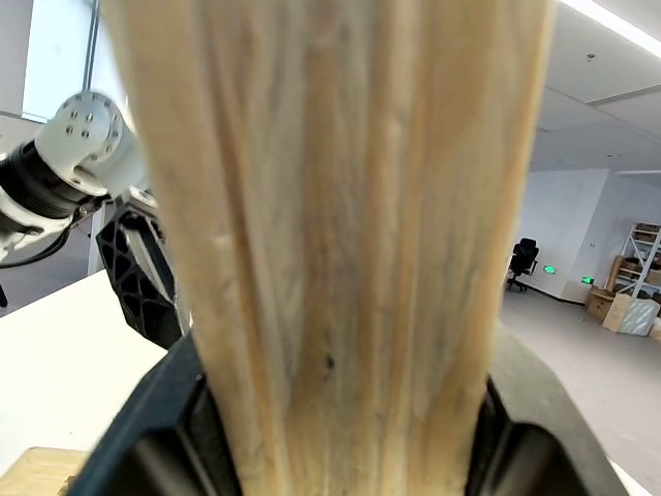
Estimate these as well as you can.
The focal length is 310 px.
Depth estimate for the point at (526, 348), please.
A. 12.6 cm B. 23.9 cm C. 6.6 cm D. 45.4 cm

C.

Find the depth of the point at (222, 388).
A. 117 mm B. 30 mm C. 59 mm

C.

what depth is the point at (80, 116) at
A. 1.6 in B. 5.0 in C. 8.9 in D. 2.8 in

C.

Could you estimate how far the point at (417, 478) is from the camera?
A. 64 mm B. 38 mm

A.

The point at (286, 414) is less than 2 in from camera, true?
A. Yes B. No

B.

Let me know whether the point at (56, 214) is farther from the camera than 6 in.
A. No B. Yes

B.

